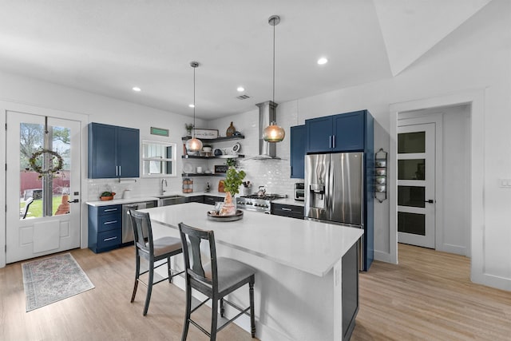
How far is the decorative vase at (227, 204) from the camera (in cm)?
249.6
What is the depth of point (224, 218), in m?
2.434
